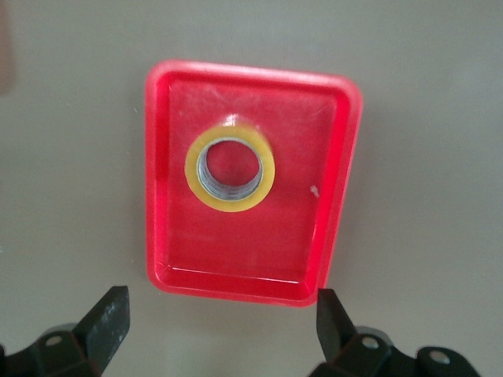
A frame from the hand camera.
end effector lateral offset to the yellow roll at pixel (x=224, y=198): 17 mm to the left
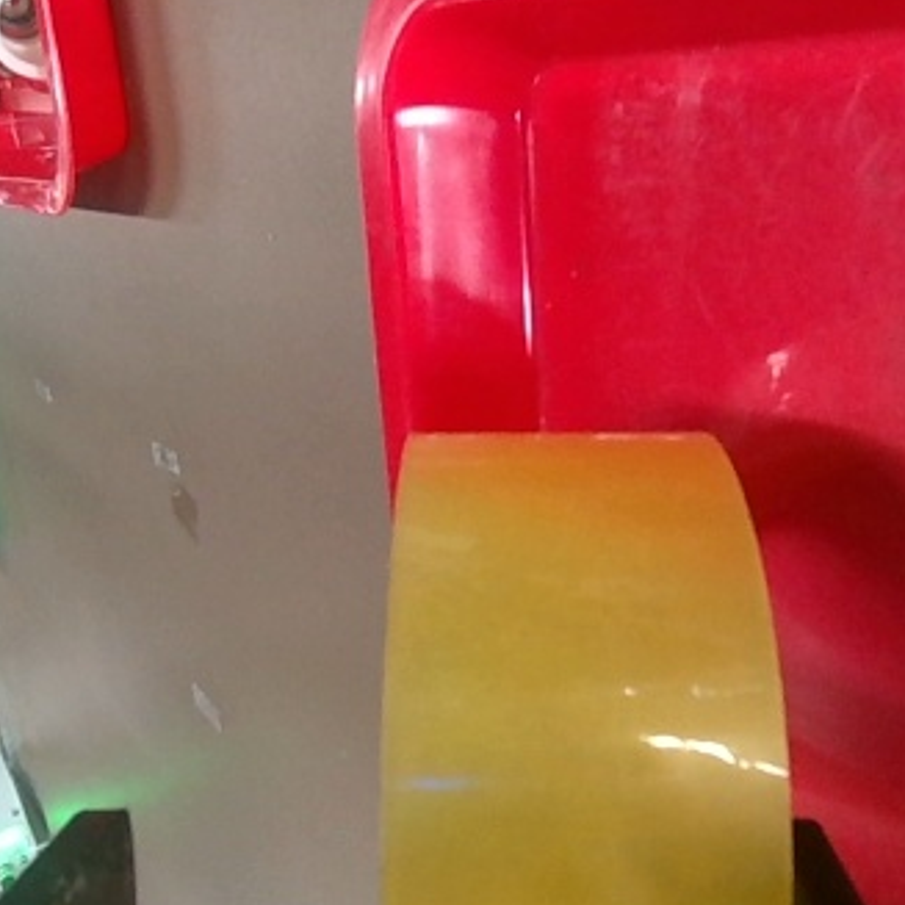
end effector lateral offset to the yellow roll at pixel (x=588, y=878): 17 mm to the right
